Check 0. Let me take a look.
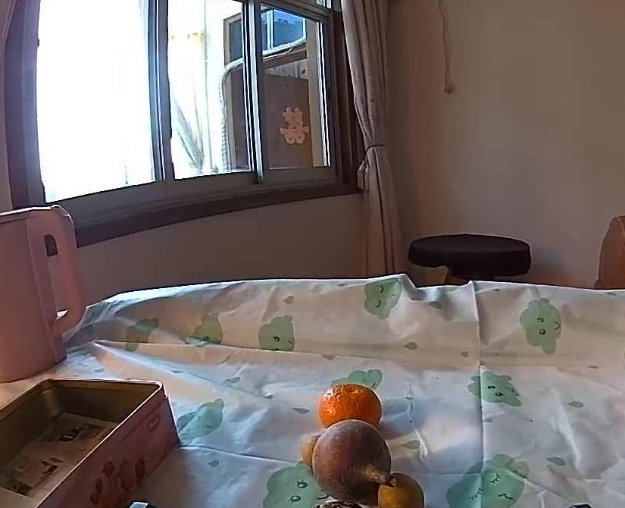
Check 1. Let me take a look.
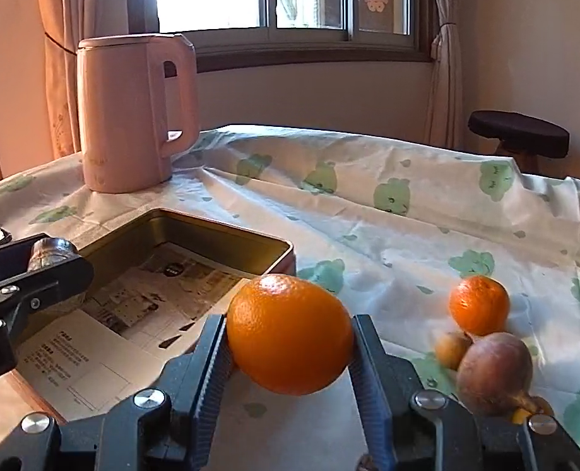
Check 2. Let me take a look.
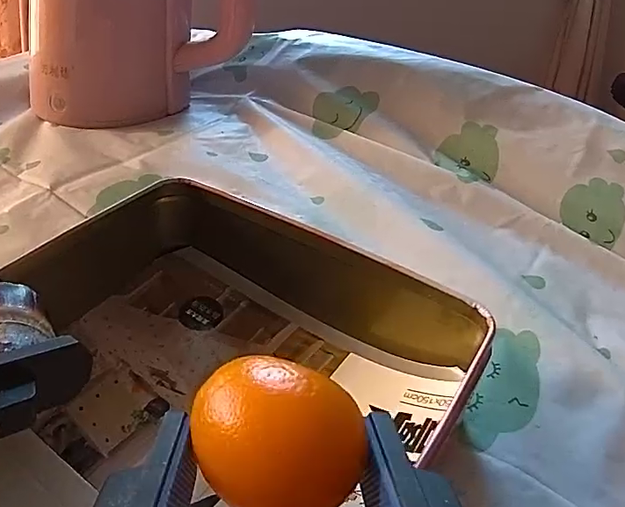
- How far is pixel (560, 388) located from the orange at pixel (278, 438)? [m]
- 0.16 m
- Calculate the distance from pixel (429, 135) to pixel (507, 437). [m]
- 0.23 m
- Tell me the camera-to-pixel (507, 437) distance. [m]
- 0.18 m
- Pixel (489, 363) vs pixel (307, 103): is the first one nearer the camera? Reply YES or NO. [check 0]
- YES
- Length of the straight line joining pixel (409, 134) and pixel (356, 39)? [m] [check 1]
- 0.68 m
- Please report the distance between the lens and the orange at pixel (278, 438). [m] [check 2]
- 0.09 m
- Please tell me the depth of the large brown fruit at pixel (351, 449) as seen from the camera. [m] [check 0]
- 0.24 m
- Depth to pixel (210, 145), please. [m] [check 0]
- 1.90 m
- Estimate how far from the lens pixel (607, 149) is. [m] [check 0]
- 2.02 m
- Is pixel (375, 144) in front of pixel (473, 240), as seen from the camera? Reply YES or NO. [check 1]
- NO
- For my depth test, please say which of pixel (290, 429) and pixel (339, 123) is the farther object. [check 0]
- Pixel (339, 123)
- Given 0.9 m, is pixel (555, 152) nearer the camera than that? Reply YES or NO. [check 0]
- NO
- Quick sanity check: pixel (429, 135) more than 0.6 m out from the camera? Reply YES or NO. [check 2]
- NO
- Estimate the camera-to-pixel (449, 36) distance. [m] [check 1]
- 1.95 m
